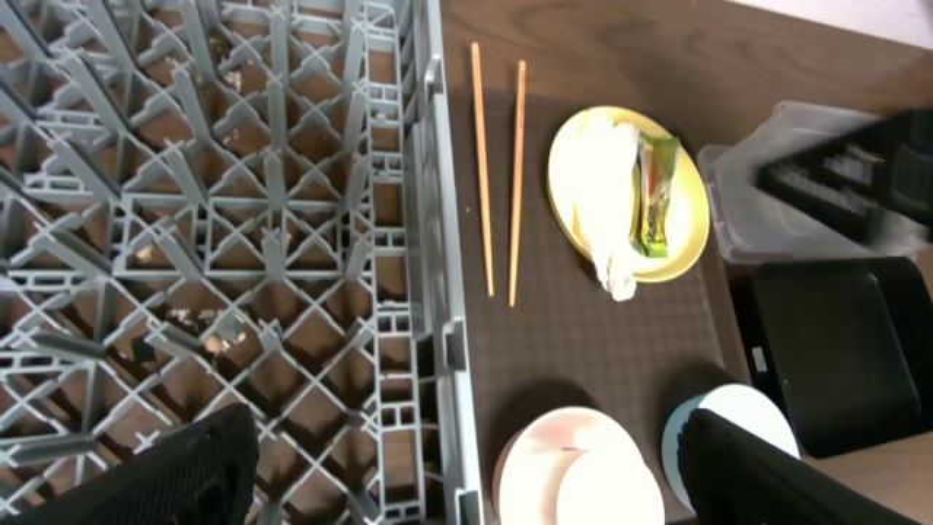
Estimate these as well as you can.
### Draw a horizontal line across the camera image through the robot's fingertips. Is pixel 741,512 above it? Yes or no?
No

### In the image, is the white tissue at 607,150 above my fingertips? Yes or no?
Yes

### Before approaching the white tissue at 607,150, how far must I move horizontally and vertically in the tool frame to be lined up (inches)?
Right: 5.4 in, then down: 1.4 in

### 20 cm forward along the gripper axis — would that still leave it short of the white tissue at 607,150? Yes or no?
Yes

